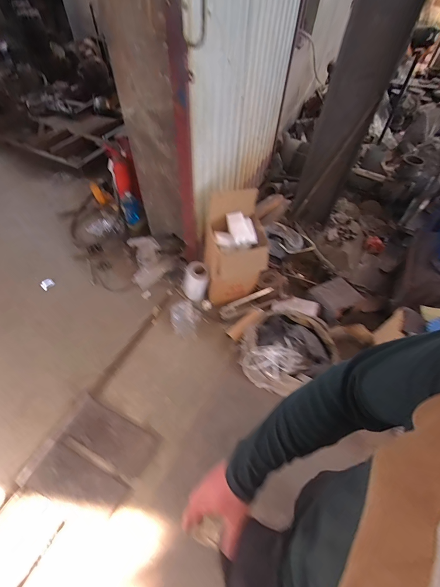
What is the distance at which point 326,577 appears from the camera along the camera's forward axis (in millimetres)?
347

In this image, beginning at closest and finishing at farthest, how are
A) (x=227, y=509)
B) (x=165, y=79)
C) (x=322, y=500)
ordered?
(x=322, y=500)
(x=227, y=509)
(x=165, y=79)

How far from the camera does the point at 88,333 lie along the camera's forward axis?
1617 mm

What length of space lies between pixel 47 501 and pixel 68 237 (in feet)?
5.264

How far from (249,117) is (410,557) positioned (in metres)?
2.041

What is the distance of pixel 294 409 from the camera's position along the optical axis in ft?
1.480

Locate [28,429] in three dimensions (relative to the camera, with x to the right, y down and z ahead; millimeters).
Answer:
(-896, 637, 1284)

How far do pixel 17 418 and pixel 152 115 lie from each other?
5.238 ft

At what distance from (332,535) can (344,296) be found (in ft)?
4.860

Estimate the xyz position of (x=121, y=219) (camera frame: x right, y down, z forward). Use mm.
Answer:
(-728, -545, 2030)

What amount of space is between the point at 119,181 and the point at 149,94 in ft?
2.578

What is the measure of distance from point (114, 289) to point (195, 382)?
0.796 meters

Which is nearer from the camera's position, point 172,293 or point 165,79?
point 165,79

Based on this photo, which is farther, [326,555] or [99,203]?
[99,203]

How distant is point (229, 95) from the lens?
4.693 ft

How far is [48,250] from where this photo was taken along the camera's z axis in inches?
77.61

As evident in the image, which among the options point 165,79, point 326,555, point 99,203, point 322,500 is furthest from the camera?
point 99,203

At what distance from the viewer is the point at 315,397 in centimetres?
42.8

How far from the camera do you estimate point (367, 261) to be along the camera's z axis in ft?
6.811

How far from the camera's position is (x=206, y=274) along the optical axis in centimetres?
161.6

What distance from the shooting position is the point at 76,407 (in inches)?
53.18

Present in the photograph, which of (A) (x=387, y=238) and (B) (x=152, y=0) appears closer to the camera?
(B) (x=152, y=0)

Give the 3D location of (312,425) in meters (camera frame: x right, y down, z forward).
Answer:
(0.144, 0.205, 0.426)
